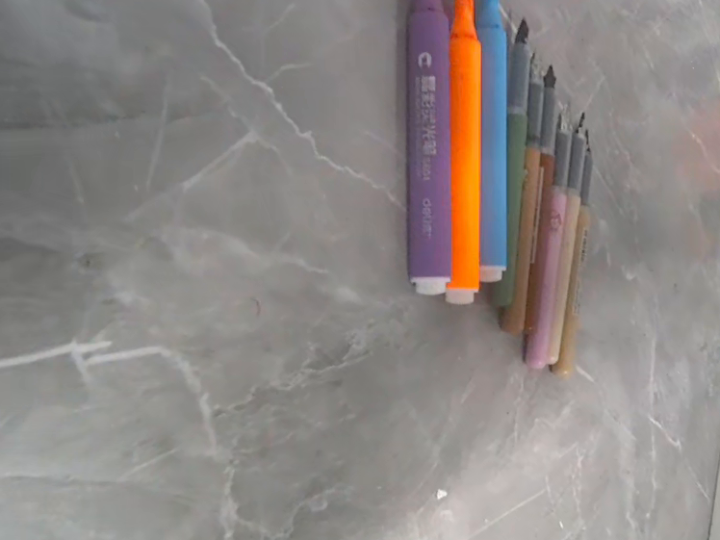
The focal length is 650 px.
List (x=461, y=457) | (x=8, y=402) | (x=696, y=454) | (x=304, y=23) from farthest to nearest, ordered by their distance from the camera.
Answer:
(x=696, y=454), (x=461, y=457), (x=304, y=23), (x=8, y=402)

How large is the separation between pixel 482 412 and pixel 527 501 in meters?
0.057

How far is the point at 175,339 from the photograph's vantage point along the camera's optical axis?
0.632 ft

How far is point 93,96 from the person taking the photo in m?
0.181

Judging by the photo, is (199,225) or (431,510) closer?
(199,225)

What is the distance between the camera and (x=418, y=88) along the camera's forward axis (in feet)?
0.812

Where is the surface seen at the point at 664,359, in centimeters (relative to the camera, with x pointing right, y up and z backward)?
(20.8, -5.7, -40.9)

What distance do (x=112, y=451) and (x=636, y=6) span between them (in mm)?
371

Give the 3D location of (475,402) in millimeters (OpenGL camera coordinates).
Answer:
(51, -55, -276)

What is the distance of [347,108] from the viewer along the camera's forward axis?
0.235 m

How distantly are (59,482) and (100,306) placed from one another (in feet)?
0.138

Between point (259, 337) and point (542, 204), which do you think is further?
point (542, 204)

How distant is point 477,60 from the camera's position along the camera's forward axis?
0.850 ft

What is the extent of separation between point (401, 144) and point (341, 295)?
0.204 ft

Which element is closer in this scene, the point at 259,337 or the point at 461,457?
the point at 259,337

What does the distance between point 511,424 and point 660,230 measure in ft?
0.637

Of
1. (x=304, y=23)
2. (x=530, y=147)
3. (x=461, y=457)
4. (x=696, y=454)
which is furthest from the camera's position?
(x=696, y=454)

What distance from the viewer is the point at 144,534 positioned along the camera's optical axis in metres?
0.185

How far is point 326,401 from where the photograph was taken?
0.740ft

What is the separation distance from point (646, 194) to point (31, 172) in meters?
0.342

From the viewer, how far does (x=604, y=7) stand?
1.178 ft

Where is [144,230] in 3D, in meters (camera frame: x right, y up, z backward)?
(-0.056, 0.009, -0.189)

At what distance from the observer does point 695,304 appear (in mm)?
446
